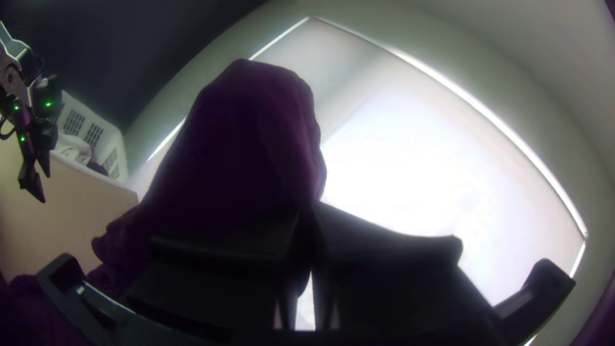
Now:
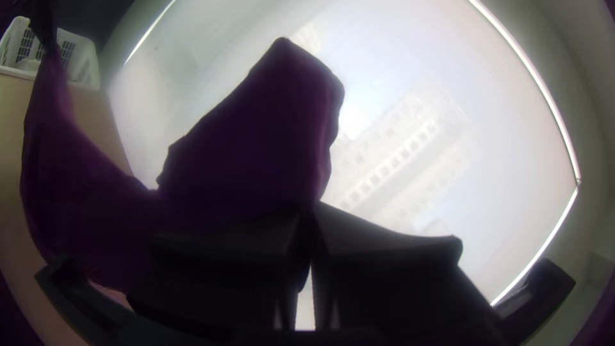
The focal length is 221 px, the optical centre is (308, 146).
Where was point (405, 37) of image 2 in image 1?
[412, 160]
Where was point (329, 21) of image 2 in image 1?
[344, 150]
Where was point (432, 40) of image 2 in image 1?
[437, 158]
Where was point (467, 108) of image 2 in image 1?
[469, 217]
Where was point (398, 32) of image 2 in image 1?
[406, 157]
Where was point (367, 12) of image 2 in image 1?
[377, 138]
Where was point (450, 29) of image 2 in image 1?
[453, 142]
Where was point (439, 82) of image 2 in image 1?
[443, 200]
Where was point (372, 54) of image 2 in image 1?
[383, 182]
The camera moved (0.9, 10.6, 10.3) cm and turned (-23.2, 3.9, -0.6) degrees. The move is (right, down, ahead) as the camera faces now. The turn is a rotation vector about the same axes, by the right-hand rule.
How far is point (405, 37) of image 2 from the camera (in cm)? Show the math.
Same point in image 1: (412, 160)
Lens distortion: too large to triangulate
Depth by eye ~ 56.2 cm
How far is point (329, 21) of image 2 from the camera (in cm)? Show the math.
Same point in image 1: (344, 150)
Lens distortion: too large to triangulate
Depth by eye ~ 61.0 cm
